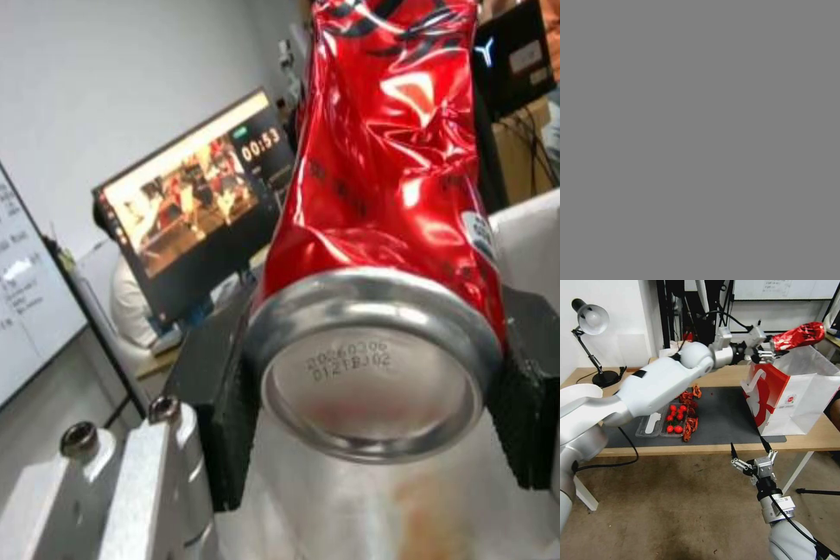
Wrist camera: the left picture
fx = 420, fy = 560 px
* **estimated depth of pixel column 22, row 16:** 9.7 ft
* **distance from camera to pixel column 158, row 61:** 13.3 ft
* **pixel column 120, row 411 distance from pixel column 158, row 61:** 7.9 ft
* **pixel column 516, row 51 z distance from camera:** 4.1 ft
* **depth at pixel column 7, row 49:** 9.3 ft
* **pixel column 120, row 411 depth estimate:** 10.2 ft
